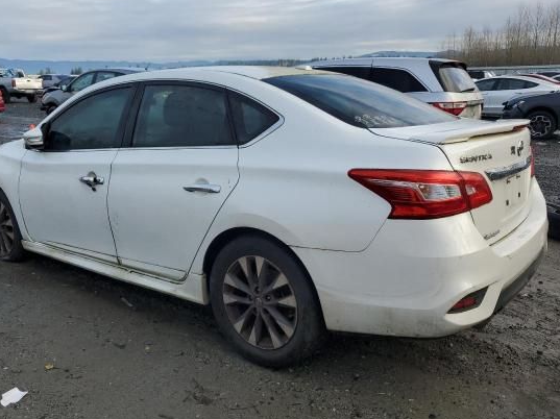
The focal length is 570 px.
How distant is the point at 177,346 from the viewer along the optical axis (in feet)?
11.4

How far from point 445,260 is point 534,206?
1.23m

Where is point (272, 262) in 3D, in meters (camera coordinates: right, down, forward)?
(-0.04, 0.27, 2.98)

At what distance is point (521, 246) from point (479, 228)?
42 cm

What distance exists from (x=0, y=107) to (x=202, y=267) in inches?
775

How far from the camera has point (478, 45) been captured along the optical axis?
6177 cm

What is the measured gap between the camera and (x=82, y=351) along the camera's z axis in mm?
3397

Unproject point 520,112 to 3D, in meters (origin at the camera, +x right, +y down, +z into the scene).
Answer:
(5.93, -2.40, 14.27)

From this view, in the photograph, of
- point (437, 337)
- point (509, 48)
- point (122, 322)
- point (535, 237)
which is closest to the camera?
point (437, 337)

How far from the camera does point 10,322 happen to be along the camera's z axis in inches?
149

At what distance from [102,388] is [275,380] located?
36.3 inches

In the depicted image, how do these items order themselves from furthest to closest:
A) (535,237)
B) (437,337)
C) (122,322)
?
(122,322), (535,237), (437,337)

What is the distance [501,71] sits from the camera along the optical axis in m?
41.5

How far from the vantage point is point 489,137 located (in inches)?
119

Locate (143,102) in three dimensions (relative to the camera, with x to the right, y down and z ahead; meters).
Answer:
(-0.91, -0.71, 3.77)

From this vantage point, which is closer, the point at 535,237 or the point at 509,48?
the point at 535,237

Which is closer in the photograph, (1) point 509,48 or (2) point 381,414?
(2) point 381,414

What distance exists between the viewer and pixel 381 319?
2710 mm

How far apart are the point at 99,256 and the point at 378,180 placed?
7.24 ft

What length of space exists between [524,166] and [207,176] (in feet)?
5.91

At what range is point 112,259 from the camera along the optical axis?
3863 mm

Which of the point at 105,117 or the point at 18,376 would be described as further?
the point at 105,117

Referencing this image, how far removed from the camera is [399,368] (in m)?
3.22
